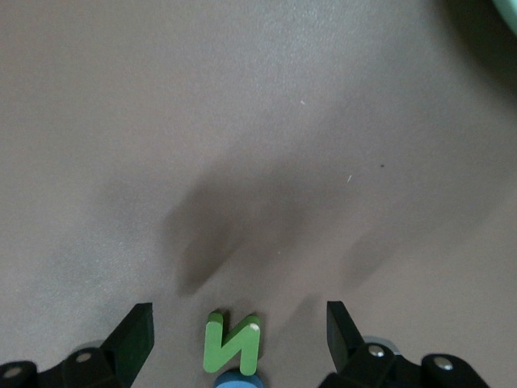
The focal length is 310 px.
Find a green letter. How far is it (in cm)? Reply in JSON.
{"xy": [243, 339], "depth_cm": 17.2}
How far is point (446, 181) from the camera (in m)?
0.163
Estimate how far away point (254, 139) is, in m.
0.158
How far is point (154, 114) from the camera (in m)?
0.155
